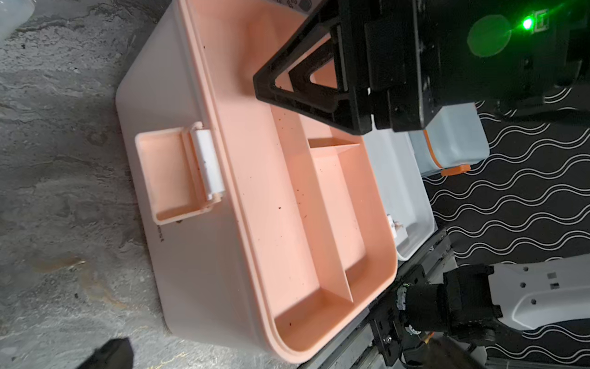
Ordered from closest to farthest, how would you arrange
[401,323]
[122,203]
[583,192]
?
[122,203] → [401,323] → [583,192]

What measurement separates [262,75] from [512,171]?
63.0 cm

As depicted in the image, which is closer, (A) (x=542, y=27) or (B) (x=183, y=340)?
(A) (x=542, y=27)

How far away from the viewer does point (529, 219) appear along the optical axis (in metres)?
0.63

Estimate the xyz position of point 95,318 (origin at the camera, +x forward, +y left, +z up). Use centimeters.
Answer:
(20.9, 13.8, -8.6)

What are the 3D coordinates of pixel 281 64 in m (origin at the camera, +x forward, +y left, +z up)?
(0.195, 0.009, 0.070)

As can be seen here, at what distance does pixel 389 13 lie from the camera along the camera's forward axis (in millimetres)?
149

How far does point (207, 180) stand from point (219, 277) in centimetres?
5.4

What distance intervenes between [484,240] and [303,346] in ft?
2.15

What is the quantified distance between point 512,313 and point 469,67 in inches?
13.98

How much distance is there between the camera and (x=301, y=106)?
7.87 inches

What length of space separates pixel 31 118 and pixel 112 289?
0.13 metres

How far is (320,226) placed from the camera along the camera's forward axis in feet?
0.73

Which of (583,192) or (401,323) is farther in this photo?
(583,192)

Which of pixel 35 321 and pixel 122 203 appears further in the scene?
pixel 122 203

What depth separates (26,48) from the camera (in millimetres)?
218

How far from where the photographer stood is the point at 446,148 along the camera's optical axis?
1.333 ft

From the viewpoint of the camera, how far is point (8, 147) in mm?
197

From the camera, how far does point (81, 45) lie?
24.7cm

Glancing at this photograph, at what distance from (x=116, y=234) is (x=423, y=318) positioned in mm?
419

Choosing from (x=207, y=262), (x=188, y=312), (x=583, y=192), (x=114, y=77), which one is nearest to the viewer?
(x=207, y=262)

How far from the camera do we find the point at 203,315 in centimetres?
19.3

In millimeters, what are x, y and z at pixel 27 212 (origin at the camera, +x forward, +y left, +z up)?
(196, 175, -17)
